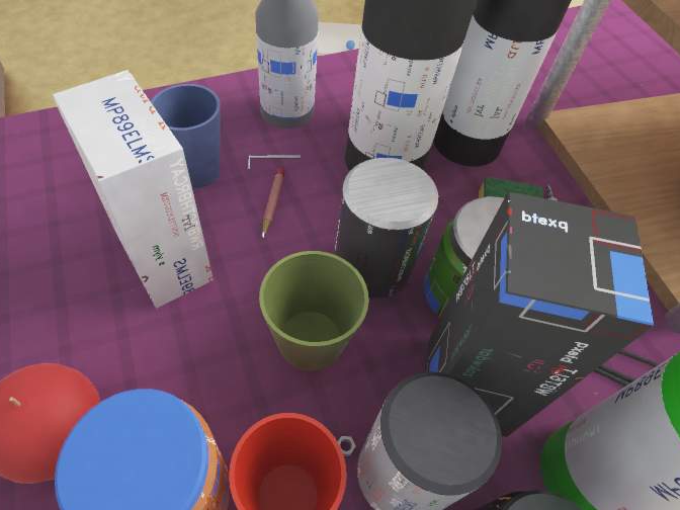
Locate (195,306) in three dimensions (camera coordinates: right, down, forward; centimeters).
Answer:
(-12.9, 4.6, 44.1)

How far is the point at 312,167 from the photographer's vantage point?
54.9 centimetres

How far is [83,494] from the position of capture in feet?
0.830

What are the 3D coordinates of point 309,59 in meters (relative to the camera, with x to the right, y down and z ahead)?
(-0.032, -0.202, 0.520)

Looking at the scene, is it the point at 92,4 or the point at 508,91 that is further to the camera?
the point at 92,4

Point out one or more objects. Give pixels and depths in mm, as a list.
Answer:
- cup (313, 307): 439 mm
- can (385, 222): 372 mm
- box (542, 305): 249 mm

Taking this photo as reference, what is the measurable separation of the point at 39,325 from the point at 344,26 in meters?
2.272

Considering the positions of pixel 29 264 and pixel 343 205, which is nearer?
pixel 343 205

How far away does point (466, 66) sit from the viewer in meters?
0.488

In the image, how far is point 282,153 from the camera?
0.558m

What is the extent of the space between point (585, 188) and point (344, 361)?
329 mm

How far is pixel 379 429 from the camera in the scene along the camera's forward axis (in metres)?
0.280

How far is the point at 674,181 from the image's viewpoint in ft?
1.827

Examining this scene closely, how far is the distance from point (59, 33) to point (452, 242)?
8.160ft

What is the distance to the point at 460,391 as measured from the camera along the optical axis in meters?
0.291

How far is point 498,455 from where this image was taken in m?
0.275

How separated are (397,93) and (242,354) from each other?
26.0 cm

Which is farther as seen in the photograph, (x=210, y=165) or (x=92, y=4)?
(x=92, y=4)
